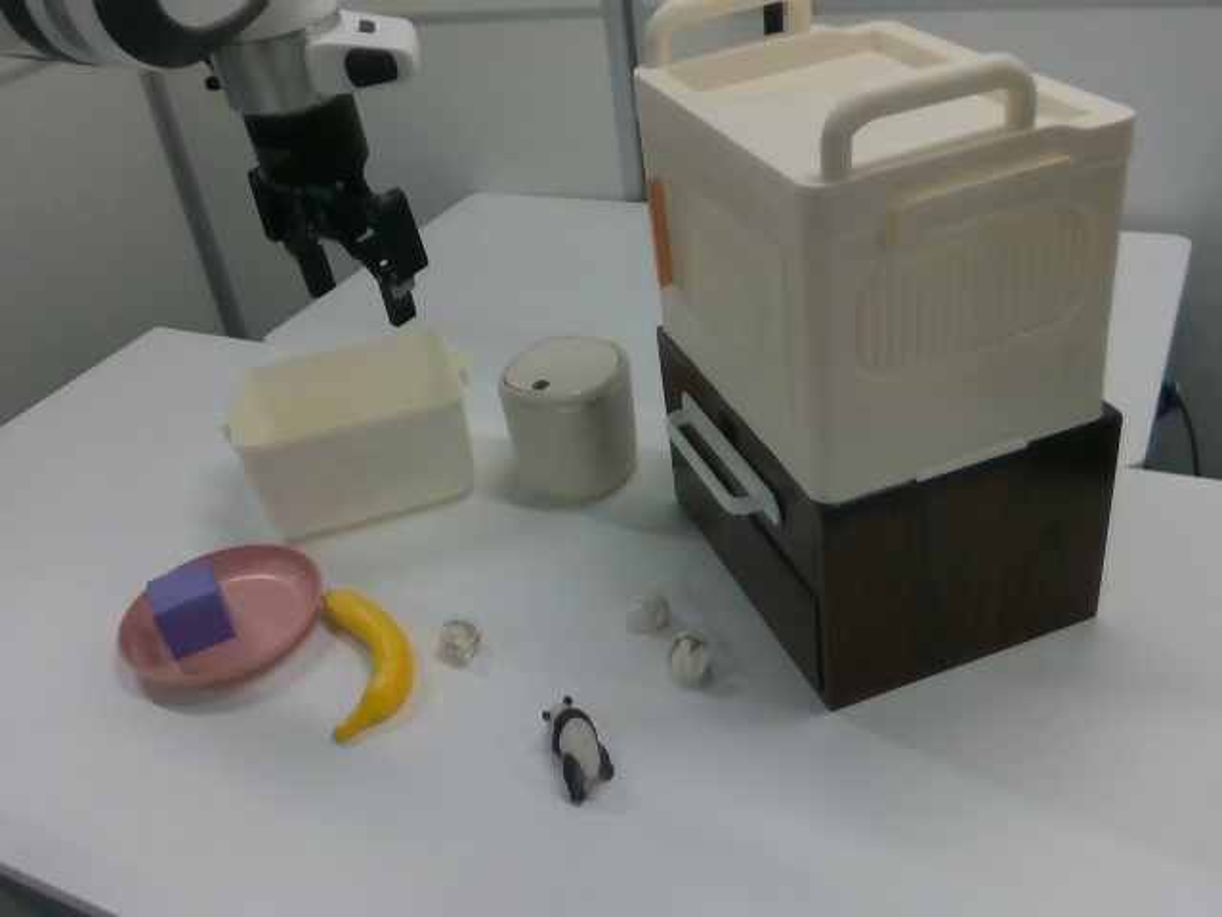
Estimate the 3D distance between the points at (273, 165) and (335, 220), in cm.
5.5
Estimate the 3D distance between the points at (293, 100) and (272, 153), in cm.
4.7
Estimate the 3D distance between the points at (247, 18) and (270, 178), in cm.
12.8
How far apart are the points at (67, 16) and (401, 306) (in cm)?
28.4
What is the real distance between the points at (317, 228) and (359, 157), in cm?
7.1
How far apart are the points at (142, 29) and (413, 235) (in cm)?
22.6
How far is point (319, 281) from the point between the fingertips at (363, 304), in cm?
4.5
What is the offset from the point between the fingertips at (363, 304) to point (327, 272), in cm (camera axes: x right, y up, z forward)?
-3.2, 2.8, 1.9
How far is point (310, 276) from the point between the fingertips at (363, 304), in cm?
4.9
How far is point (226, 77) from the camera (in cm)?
73.8
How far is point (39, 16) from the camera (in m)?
0.645
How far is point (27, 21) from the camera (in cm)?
65.5
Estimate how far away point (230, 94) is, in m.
0.748
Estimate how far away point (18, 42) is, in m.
0.680
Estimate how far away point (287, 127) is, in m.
0.756
